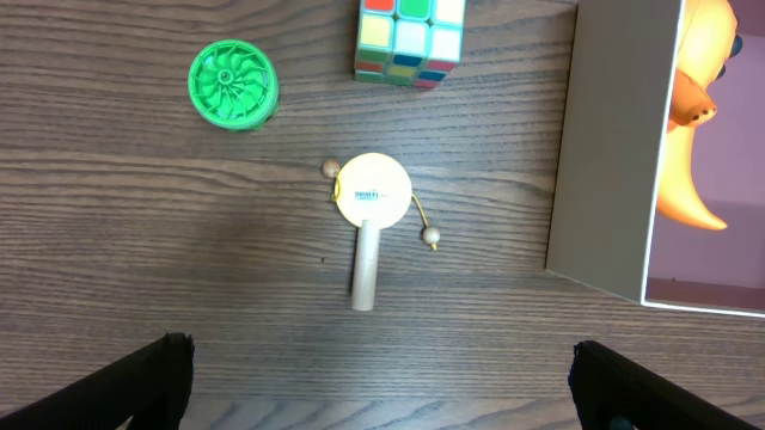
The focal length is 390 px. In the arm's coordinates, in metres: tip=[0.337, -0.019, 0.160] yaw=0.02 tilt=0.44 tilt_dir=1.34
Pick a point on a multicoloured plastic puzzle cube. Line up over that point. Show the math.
Multicoloured plastic puzzle cube: at (410, 29)
Spot straight below the gripper: (355, 260)
Error right in the picture ≈ 0.027 m
Error up in the picture ≈ 0.128 m
Picture right, in the arm's axes = (cos(yaw), sin(yaw)) = (cos(0.02), sin(0.02)) = (1.000, 0.020)
Picture up, in the arm's axes = (-sin(yaw), cos(yaw)) = (-0.020, 1.000)
Move = error right · picture right + error up · picture up = 0.027 · (1.000, 0.020) + 0.128 · (-0.020, 1.000) = (0.024, 0.129) m
New position = tip + move = (0.337, -0.019) + (0.024, 0.129) = (0.361, 0.110) m
Length of the move = √(0.024² + 0.129²) = 0.131 m
Lined up before the move (within 0.02 m)? 0.131 ≥ 0.02, so no
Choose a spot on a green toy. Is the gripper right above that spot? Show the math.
Green toy: at (232, 73)
Spot straight below the gripper: (355, 260)
Error right in the picture ≈ -0.073 m
Error up in the picture ≈ 0.112 m
Picture right, in the arm's axes = (cos(yaw), sin(yaw)) = (cos(0.02), sin(0.02)) = (1.000, 0.020)
Picture up, in the arm's axes = (-sin(yaw), cos(yaw)) = (-0.020, 1.000)
Move = error right · picture right + error up · picture up = -0.073 · (1.000, 0.020) + 0.112 · (-0.020, 1.000) = (-0.075, 0.111) m
New position = tip + move = (0.337, -0.019) + (-0.075, 0.111) = (0.262, 0.092) m
Length of the move = √((-0.075)² + 0.111²) = 0.134 m
Lined up (within 0.02 m)? 0.134 ≥ 0.02, so no
